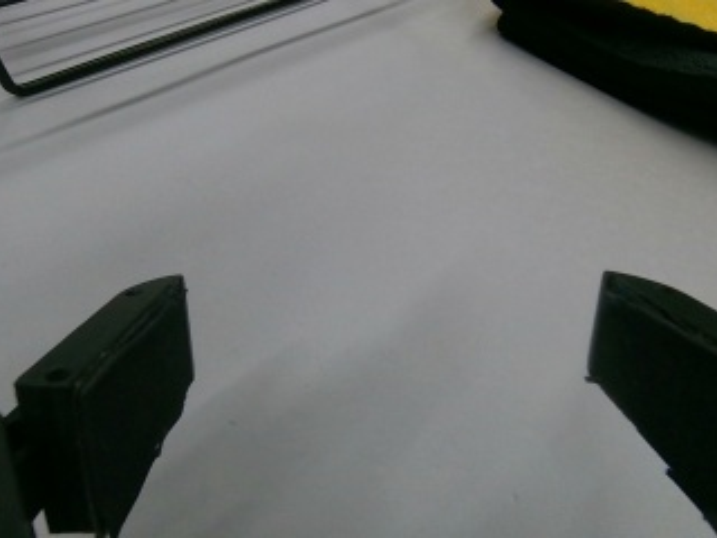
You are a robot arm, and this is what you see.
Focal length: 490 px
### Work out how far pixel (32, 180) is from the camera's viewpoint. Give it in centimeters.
The z-distance from the camera to pixel (32, 180) is 15.8 centimeters.

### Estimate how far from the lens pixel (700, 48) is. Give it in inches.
The z-distance from the camera to pixel (700, 48) is 8.5 inches.

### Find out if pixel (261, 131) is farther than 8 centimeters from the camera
yes

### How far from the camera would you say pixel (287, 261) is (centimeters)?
The z-distance from the camera to pixel (287, 261) is 15.3 centimeters.

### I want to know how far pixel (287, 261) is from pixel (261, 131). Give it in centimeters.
The distance separating pixel (287, 261) and pixel (261, 131) is roughly 6.2 centimeters.

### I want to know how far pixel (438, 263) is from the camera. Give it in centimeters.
Along the camera's viewing axis, pixel (438, 263) is 16.1 centimeters out.

